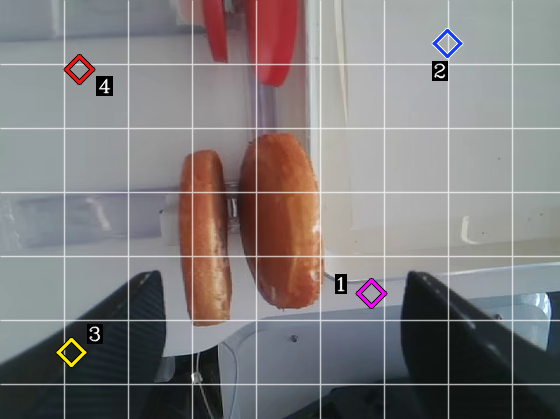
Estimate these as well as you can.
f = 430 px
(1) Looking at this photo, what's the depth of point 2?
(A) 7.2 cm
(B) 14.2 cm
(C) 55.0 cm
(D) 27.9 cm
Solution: D
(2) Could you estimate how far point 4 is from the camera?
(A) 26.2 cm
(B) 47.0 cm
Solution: A
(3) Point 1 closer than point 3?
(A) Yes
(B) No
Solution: B
